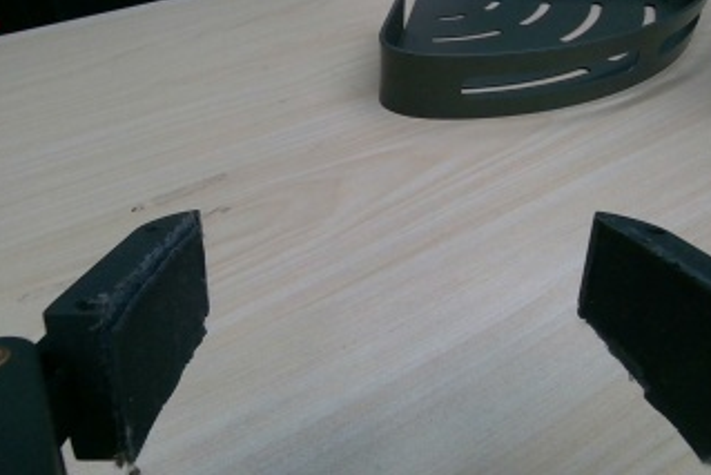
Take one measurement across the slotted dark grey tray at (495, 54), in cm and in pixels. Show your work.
Actual size ≈ 20.4 cm
Edge pixels: (382, 50), (700, 8)
Size in pixels = √((700 − 382)² + (50 − 8)²) = 321 px
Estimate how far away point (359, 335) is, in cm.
18.6
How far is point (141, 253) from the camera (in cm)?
7.9
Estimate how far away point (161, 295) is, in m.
0.078
